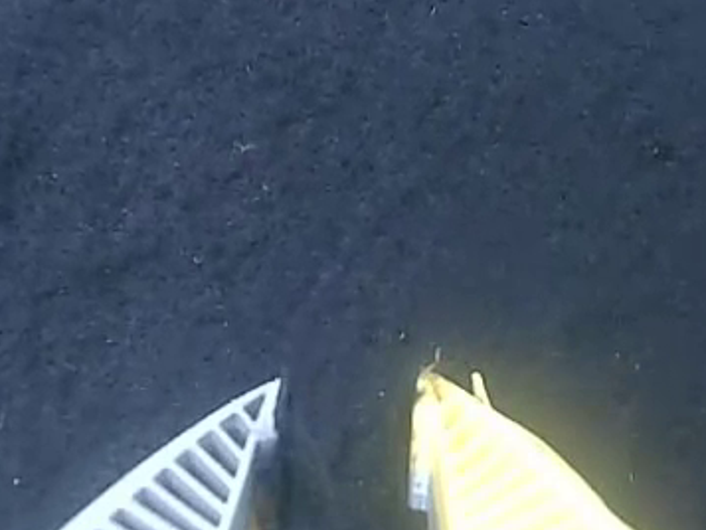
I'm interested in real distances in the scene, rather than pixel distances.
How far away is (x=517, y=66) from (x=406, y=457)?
104 mm

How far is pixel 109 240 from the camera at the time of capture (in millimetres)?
191

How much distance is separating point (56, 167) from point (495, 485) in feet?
0.42

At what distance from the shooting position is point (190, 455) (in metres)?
0.12

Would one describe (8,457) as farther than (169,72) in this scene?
No

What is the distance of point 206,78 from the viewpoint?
8.32 inches

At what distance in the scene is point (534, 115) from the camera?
0.714ft

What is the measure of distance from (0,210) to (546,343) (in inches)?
4.63

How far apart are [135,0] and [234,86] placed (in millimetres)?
33

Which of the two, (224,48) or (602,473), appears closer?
(602,473)

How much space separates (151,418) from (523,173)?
0.10m

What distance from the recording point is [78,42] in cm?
21.2

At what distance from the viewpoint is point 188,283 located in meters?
0.19

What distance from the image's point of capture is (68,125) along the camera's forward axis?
20.2 cm

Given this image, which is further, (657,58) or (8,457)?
(657,58)

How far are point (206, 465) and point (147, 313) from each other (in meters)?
0.07

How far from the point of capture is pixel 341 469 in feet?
0.57

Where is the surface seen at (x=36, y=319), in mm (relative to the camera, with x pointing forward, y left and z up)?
(181, 62, -11)

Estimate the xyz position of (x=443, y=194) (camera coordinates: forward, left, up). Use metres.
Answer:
(0.205, -0.021, 0.016)

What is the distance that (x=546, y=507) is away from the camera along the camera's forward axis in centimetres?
10.0

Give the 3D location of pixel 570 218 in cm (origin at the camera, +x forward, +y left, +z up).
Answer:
(20.6, -5.0, 1.1)
